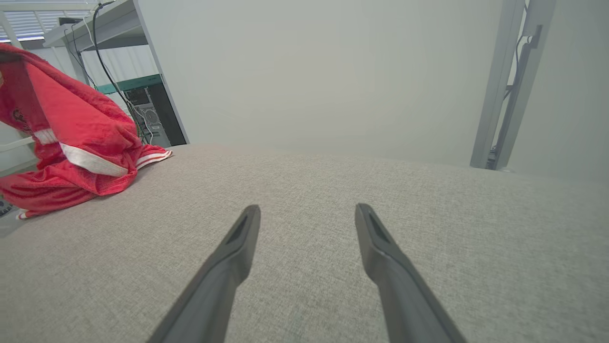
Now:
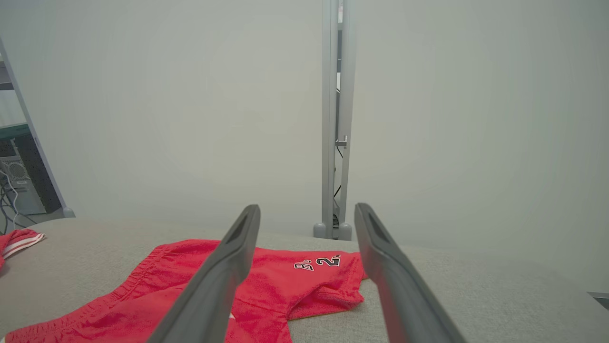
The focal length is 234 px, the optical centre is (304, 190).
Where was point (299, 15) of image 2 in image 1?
out of view
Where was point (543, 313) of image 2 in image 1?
out of view
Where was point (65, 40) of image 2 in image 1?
out of view
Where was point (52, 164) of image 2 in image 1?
[176, 101]
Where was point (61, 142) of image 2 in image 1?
[182, 77]
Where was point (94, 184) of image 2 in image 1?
[212, 119]
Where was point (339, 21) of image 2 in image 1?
out of view
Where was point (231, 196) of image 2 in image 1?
[349, 129]
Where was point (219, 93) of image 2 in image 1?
out of view
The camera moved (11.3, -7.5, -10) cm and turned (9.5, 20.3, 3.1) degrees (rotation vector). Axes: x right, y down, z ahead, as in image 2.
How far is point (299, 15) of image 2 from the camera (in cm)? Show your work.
Match in image 1: out of view, so can't triangulate
Depth ≈ 51.6 cm
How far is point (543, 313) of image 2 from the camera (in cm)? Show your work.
Match in image 1: out of view, so can't triangulate
Depth ≈ 26.1 cm
